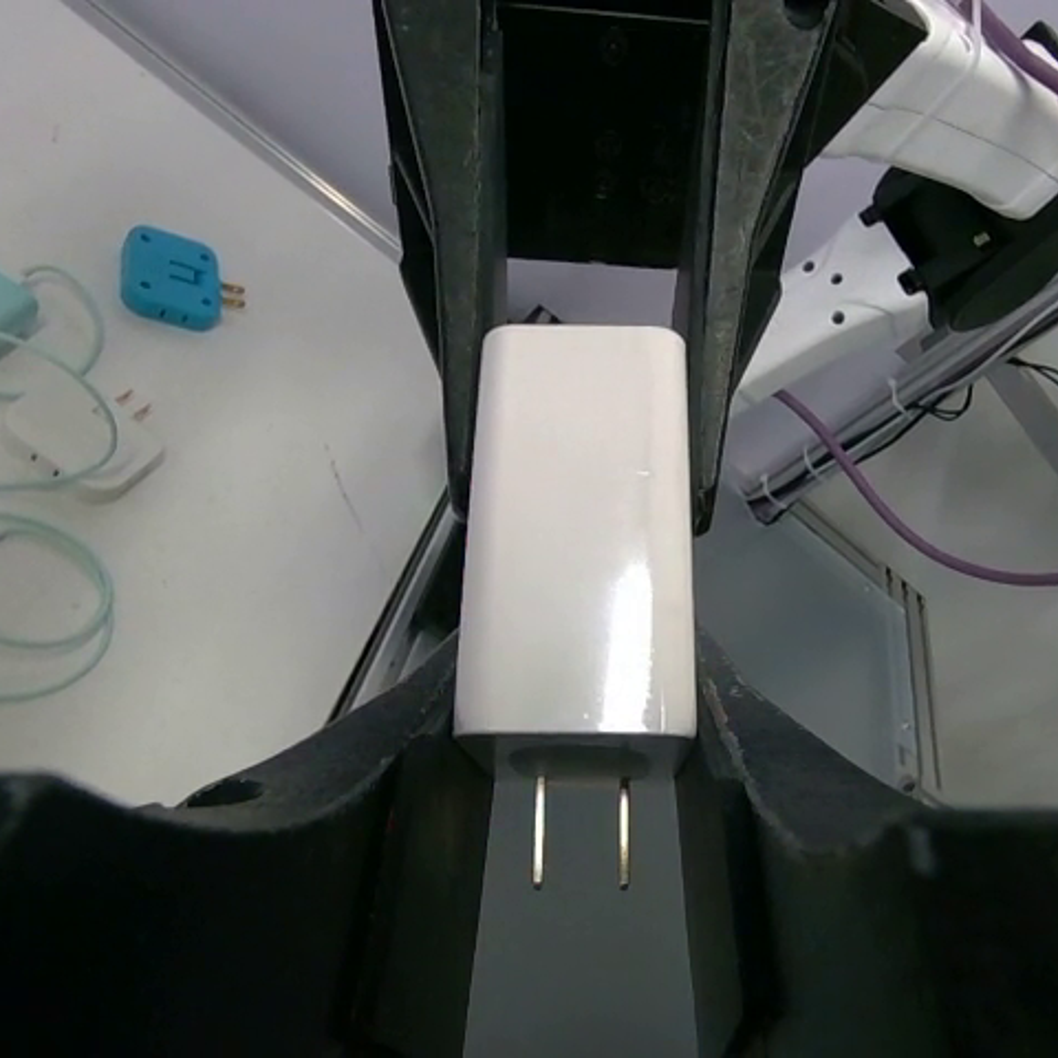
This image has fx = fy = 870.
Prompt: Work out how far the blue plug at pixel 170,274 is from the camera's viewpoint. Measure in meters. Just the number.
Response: 0.539

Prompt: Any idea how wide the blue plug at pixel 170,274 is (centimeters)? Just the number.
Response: 7.6

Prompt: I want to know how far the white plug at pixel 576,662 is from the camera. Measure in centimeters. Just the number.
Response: 9.9

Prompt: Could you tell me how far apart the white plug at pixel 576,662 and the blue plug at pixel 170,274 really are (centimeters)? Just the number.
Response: 55.2

